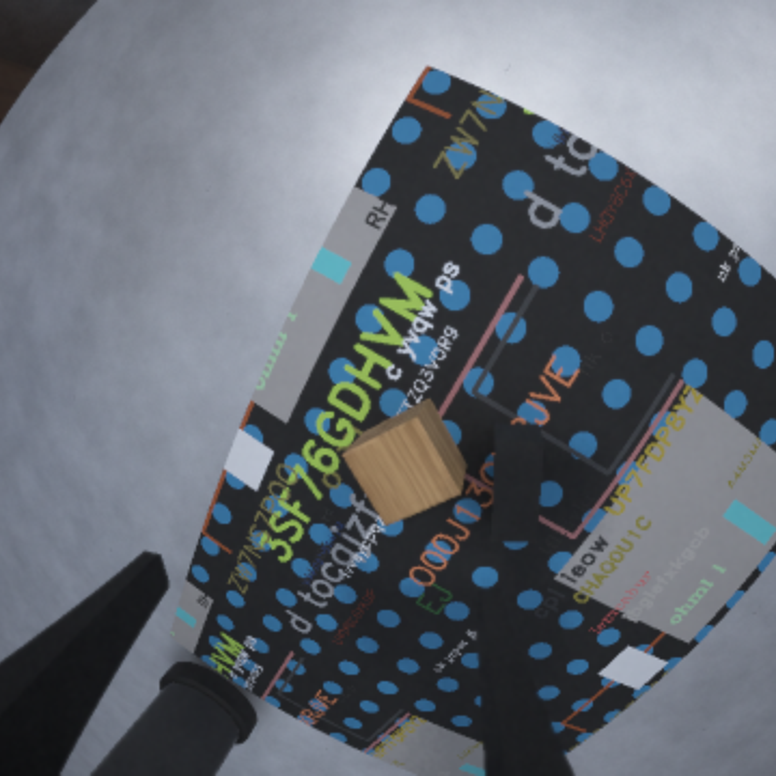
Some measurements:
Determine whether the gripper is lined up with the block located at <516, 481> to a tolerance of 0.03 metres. no
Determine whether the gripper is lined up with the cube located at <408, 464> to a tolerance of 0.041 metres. yes
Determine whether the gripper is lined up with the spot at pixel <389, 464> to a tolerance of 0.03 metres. yes
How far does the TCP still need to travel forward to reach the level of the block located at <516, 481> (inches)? The block located at <516, 481> is 3.6 inches ahead.
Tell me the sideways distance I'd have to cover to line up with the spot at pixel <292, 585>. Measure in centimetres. For the spot at pixel <292, 585>: 5.6 centimetres left.
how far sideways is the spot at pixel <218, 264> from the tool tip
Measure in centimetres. My estimate is 8.7 centimetres left.
